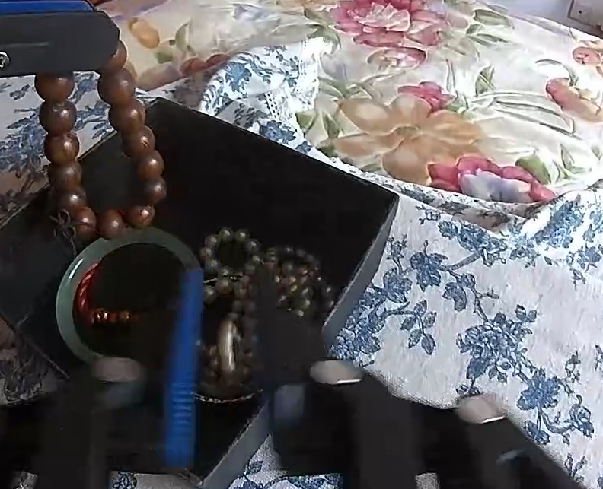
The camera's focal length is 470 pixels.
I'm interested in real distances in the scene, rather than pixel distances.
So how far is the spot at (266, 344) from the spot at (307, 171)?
0.114 meters
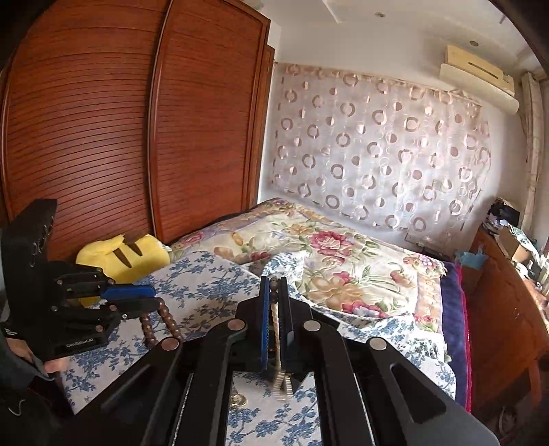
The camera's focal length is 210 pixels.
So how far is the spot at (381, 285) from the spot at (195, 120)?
1.232 meters
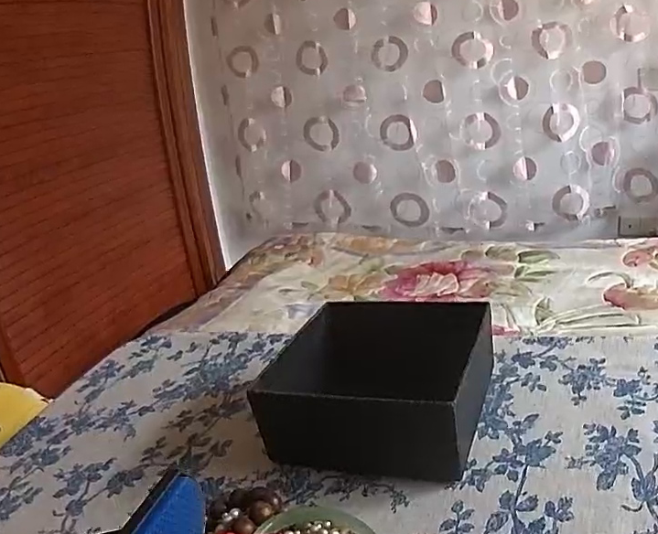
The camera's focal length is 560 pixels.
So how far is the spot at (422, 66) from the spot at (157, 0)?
1.117 meters
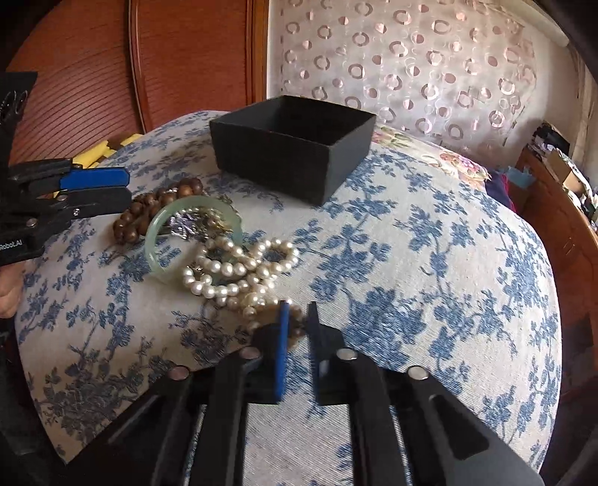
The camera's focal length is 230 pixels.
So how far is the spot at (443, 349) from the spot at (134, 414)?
0.160 meters
